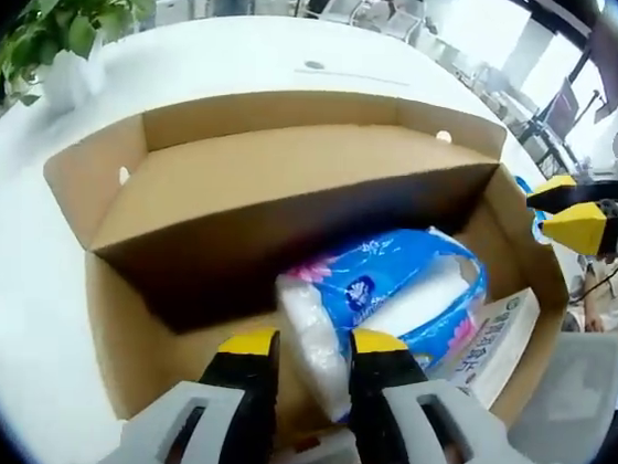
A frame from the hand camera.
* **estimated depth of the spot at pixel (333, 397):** 9 centimeters
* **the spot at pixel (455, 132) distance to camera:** 20 centimeters
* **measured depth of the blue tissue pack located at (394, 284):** 12 centimeters
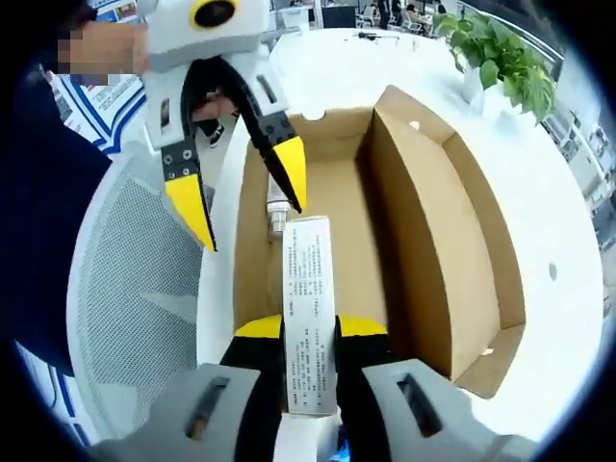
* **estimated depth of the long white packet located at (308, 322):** 10 centimeters
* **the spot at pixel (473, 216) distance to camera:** 20 centimeters
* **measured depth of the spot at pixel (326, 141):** 26 centimeters
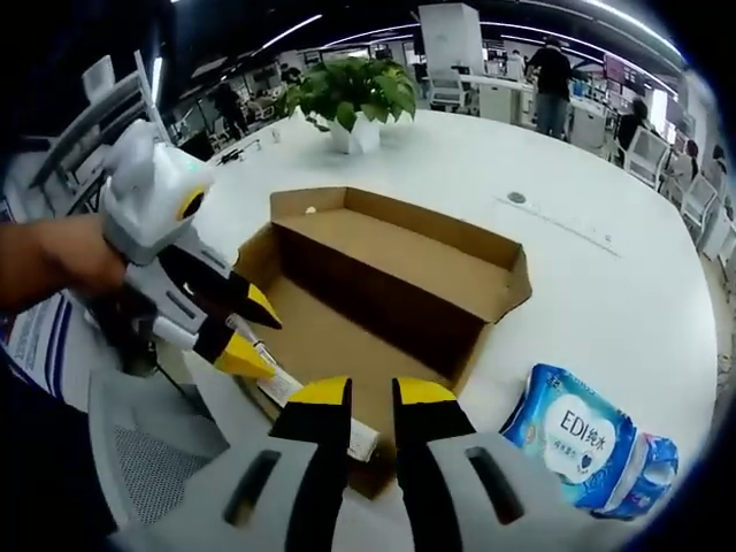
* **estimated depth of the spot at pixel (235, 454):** 4 centimeters
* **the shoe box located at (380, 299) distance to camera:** 25 centimeters
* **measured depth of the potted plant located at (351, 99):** 48 centimeters
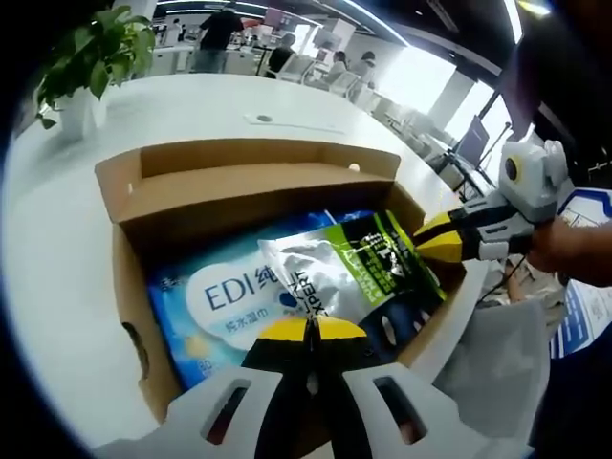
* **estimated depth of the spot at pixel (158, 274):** 12 centimeters
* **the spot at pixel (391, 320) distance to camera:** 14 centimeters
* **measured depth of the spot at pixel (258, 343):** 8 centimeters
